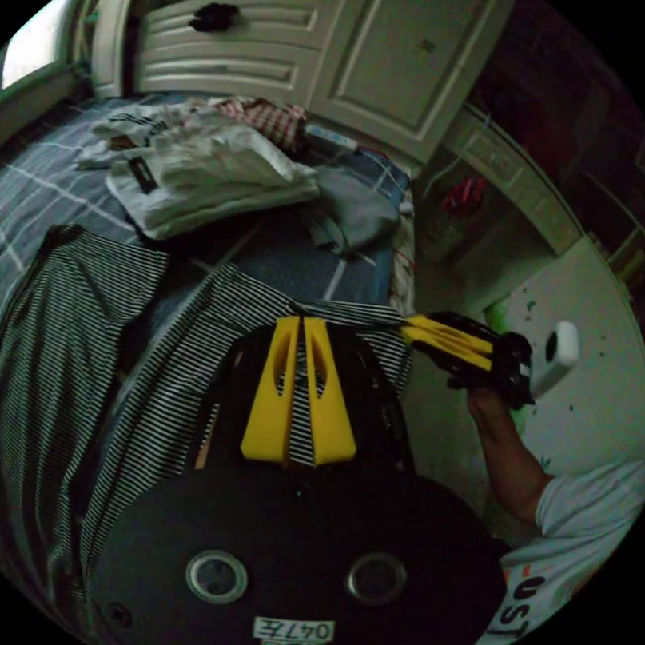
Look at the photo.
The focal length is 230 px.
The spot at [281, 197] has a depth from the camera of 20.6 inches.
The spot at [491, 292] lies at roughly 75.5 inches from the camera.
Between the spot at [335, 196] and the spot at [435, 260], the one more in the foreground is the spot at [335, 196].
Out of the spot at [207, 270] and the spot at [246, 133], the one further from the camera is the spot at [246, 133].
